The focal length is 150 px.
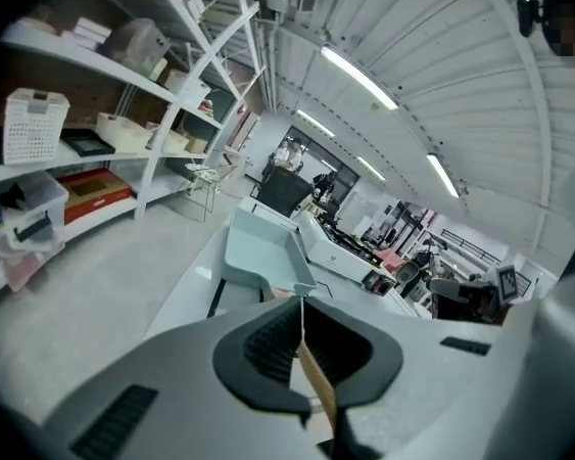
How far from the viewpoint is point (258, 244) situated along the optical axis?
0.35 meters

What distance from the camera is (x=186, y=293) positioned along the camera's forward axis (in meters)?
0.16

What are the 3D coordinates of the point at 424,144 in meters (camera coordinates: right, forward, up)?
(2.266, 1.781, 1.432)

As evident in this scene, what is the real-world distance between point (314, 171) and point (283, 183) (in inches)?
152.44

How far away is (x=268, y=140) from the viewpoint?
15.348ft

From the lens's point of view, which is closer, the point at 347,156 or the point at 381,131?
the point at 381,131

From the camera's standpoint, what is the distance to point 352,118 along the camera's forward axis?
9.392ft

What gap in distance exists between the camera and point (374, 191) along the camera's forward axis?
4.72m

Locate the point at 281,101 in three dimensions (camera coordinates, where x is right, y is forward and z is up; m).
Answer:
(-0.285, 4.101, 4.146)

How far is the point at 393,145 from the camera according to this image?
276.3cm

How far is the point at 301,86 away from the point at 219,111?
98.83 inches

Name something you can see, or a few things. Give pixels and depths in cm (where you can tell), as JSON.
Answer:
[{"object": "handle", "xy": [319, 383]}, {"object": "pan", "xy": [256, 250], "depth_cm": 32.4}]

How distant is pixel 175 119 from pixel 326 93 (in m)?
2.94

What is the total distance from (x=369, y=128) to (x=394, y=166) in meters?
1.50

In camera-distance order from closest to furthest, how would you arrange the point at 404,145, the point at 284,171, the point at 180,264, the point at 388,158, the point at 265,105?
the point at 180,264 < the point at 284,171 < the point at 404,145 < the point at 388,158 < the point at 265,105

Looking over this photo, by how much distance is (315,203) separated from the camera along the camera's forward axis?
2997 millimetres

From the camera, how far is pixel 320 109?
125.69 inches

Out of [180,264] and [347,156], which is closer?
[180,264]
